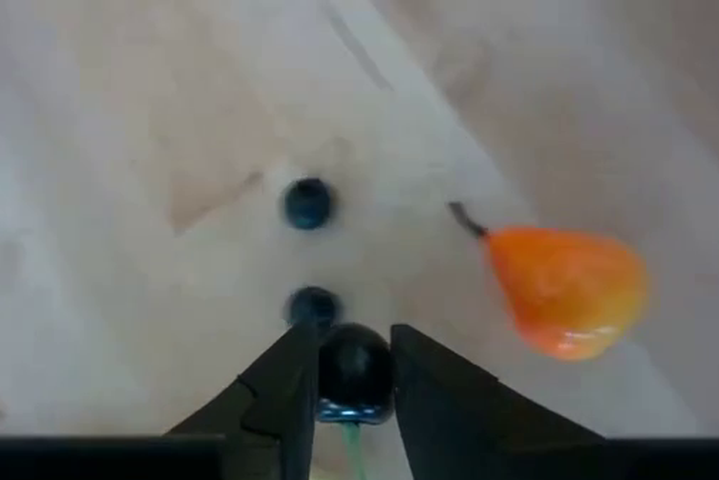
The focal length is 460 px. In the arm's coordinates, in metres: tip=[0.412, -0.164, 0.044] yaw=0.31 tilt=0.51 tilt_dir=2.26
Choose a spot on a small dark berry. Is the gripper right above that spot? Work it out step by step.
Small dark berry: pixel (353, 381)
Spot straight below the gripper: (355, 340)
Gap right in the image ≈ -0.001 m
Gap up in the image ≈ -0.009 m
Image right, in the arm's axes = (cos(yaw), sin(yaw)) = (cos(0.31), sin(0.31)) = (0.952, 0.305)
Image up, in the arm's axes = (-sin(yaw), cos(yaw)) = (-0.305, 0.952)
Move = gap right × image right + gap up × image up = -0.001 × (0.952, 0.305) + (-0.009) × (-0.305, 0.952) = (0.002, -0.009) m
Goal = tip + move = (0.412, -0.164) + (0.002, -0.009) = (0.414, -0.173) m
Length of the move = √(0.002² + (-0.009)²) = 0.009 m
Lined up (within 0.02 m)? 0.009 < 0.02, so yes
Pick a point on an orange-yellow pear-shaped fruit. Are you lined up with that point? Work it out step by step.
Orange-yellow pear-shaped fruit: pixel (564, 291)
Spot straight below the gripper: (355, 340)
Gap right in the image ≈ 0.047 m
Gap up in the image ≈ 0.011 m
Image right, in the arm's axes = (cos(yaw), sin(yaw)) = (cos(0.31), sin(0.31)) = (0.952, 0.305)
Image up, in the arm's axes = (-sin(yaw), cos(yaw)) = (-0.305, 0.952)
Move = gap right × image right + gap up × image up = 0.047 × (0.952, 0.305) + 0.011 × (-0.305, 0.952) = (0.041, 0.025) m
Goal = tip + move = (0.412, -0.164) + (0.041, 0.025) = (0.453, -0.139) m
Length of the move = √(0.041² + 0.025²) = 0.048 m
Lined up (within 0.02 m)? 0.048 ≥ 0.02, so no
